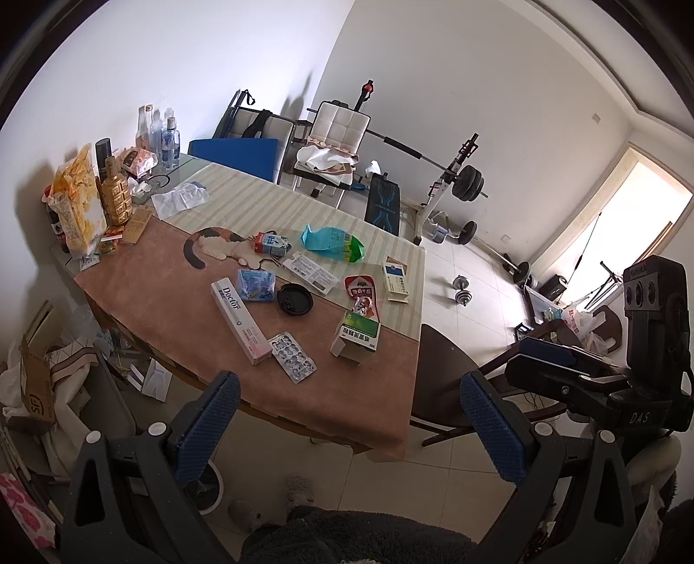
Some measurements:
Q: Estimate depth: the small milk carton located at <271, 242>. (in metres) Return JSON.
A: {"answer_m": 0.694}
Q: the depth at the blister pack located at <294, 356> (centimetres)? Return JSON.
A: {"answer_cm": 55.6}
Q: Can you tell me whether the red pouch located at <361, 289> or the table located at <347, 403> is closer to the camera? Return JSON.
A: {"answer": "table"}
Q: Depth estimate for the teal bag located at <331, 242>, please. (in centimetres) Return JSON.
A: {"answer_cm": 77.9}
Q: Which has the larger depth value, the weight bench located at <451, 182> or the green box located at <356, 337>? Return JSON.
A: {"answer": "weight bench"}
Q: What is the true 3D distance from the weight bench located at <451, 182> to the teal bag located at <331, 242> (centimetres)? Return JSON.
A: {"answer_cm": 194.1}
